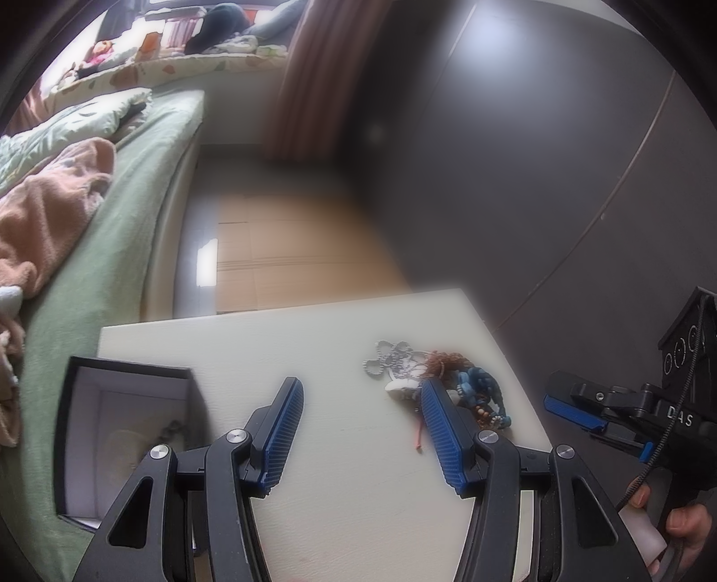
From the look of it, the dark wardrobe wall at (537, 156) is 50 centimetres from the camera.
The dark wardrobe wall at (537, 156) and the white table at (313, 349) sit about 68 centimetres from each other.
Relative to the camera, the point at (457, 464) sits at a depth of 7 centimetres.
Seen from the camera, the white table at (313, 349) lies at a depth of 25 centimetres.
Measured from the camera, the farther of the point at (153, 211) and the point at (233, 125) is the point at (233, 125).
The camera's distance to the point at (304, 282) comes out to 89 centimetres.
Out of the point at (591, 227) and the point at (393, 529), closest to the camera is the point at (393, 529).
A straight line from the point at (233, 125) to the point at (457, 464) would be 168 centimetres long.
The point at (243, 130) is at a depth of 120 centimetres.
